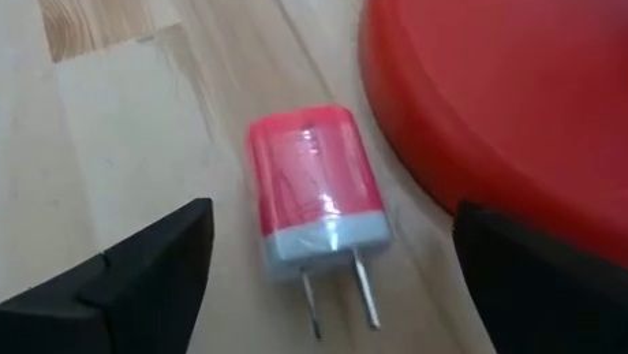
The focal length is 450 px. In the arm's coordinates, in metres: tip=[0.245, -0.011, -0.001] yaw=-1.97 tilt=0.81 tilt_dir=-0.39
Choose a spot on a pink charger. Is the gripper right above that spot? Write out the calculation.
Pink charger: at (314, 190)
Spot straight below the gripper: (337, 219)
Offset right in the image ≈ -0.006 m
Offset up in the image ≈ 0.002 m
Image right, in the arm's axes = (cos(yaw), sin(yaw)) = (cos(-1.97), sin(-1.97)) = (-0.389, -0.921)
Image up, in the arm's axes = (-sin(yaw), cos(yaw)) = (0.921, -0.389)
Move = offset right × image right + offset up × image up = -0.006 × (-0.389, -0.921) + 0.002 × (0.921, -0.389) = (0.004, 0.005) m
Target = tip + move = (0.245, -0.011) + (0.004, 0.005) = (0.249, -0.006) m
Distance to move = √(0.004² + 0.005²) = 0.006 m
Lined up (within 0.02 m)? 0.006 < 0.02, so yes
